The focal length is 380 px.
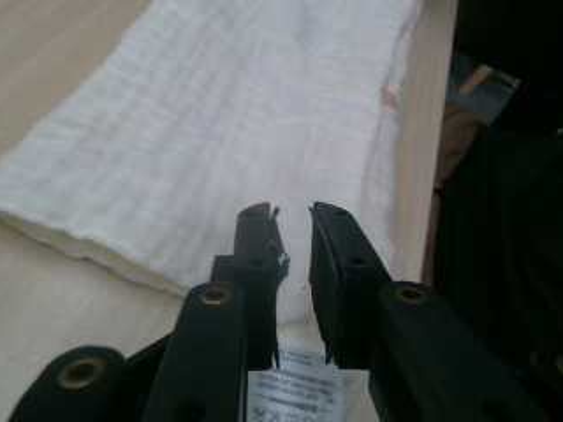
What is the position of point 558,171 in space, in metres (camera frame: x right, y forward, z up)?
(0.190, 0.275, 0.027)

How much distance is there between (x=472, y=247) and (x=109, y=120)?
0.23 metres

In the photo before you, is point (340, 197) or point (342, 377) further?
point (340, 197)

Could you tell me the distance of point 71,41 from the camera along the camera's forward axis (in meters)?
0.17

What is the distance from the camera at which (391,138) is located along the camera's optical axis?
202 mm

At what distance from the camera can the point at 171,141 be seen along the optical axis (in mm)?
159

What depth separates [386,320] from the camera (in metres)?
0.07

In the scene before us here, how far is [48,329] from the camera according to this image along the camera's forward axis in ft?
0.36

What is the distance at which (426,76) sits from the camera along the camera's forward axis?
0.791 feet

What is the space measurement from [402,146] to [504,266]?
102 mm

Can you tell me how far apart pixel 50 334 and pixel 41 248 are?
0.03 meters

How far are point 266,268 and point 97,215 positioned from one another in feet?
0.28

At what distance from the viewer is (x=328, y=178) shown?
0.575ft

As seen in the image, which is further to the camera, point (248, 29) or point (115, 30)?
point (248, 29)

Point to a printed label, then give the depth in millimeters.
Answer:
(296,387), 126 millimeters

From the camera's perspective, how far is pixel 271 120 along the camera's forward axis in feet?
0.60

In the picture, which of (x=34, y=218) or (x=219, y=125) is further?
(x=219, y=125)

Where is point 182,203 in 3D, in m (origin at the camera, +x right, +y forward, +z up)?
(-0.039, 0.146, 0.003)
